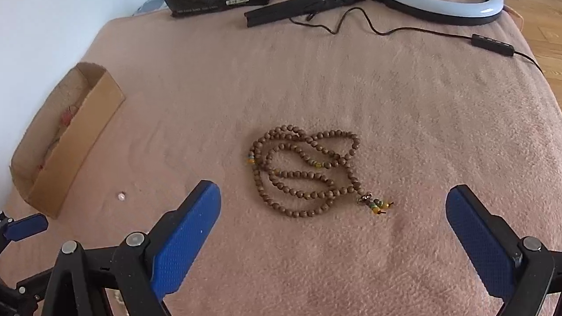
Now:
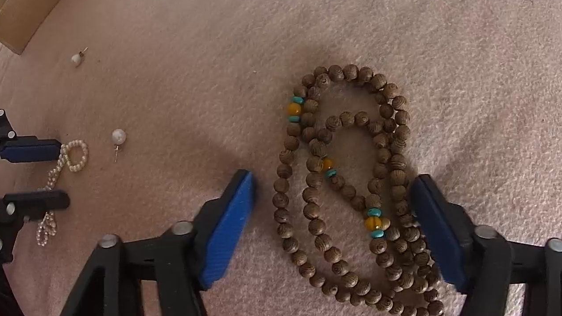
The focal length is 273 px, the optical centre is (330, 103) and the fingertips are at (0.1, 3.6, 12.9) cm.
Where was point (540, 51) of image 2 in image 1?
[358, 78]
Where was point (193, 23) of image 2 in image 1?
[189, 151]
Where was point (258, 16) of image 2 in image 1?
[219, 135]
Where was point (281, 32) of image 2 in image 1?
[232, 137]
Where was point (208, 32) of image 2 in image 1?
[199, 151]
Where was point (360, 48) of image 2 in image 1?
[267, 126]
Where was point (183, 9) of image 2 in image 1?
[180, 147]
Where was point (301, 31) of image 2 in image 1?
[240, 133]
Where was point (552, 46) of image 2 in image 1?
[365, 71]
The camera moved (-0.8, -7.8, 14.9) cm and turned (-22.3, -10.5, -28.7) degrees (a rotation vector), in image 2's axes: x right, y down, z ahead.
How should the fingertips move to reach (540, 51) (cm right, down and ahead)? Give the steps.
Match in image 1: (358, 78)
Lens distortion: too large to triangulate
Estimated depth ≈ 13.7 cm
Right of the camera ≈ 13.7 cm
Down from the camera ≈ -3.4 cm
Offset = (right, down, depth) - fingertips = (13.7, -3.4, 13.7) - (0.1, 3.6, 12.9) = (13.6, -7.0, 0.8) cm
Between the fingers? no
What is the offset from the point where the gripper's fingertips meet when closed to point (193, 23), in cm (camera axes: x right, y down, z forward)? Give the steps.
Match in image 1: (189, 151)
Lens distortion: too large to triangulate
Estimated depth ≈ 14.3 cm
Right of the camera ≈ -8.2 cm
Down from the camera ≈ -4.8 cm
Offset = (right, down, depth) - fingertips = (-8.2, -4.8, 14.3) - (0.1, 3.6, 12.9) = (-8.3, -8.4, 1.4) cm
Between the fingers? no
